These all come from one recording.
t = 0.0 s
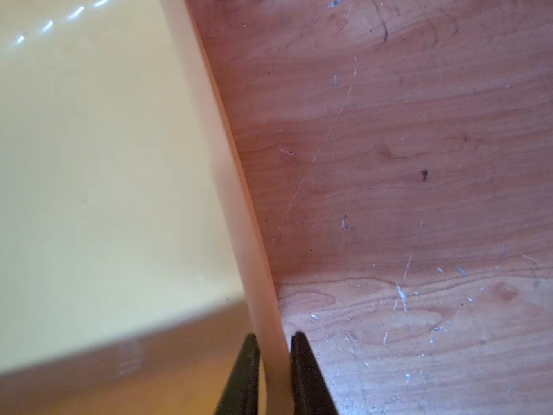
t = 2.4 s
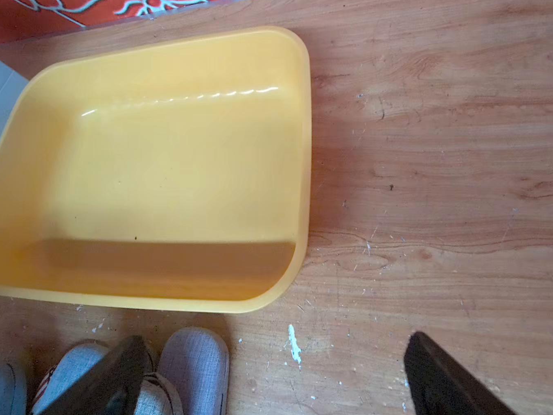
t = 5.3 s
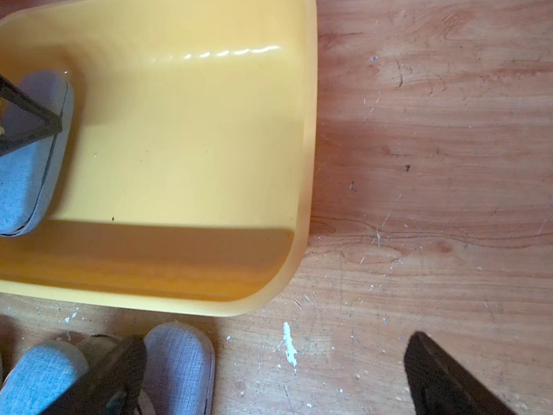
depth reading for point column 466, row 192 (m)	0.21
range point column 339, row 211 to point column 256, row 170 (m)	0.08
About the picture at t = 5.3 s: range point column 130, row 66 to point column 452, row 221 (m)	0.36
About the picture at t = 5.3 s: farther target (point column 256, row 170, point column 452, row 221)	point column 256, row 170
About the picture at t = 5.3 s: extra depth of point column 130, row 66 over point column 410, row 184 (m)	0.09
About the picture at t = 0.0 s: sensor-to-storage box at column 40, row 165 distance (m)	0.16
